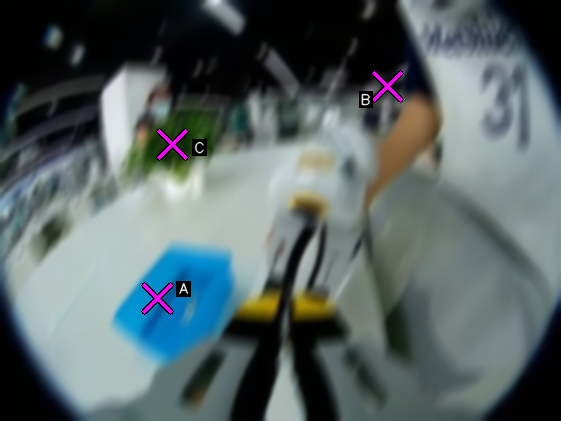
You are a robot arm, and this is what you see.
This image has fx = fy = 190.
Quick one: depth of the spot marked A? 0.209 m
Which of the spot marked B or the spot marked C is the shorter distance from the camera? The spot marked C
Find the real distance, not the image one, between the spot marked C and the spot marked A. 0.463 m
